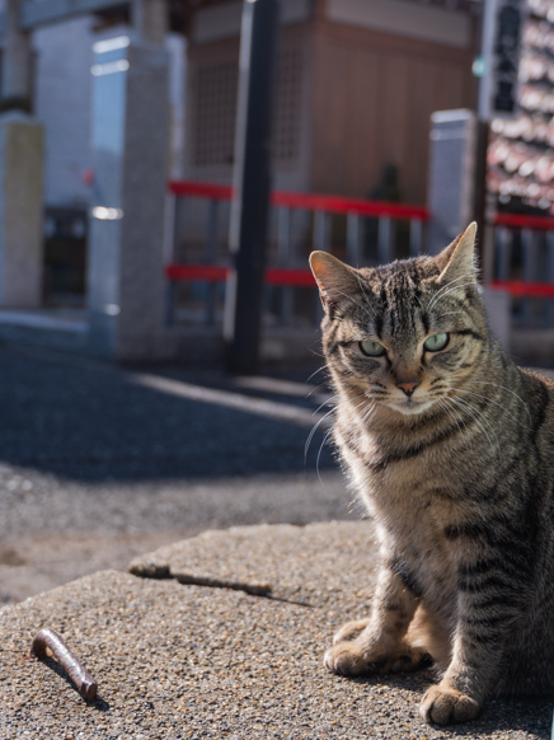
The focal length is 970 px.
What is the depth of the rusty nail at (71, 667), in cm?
171.5
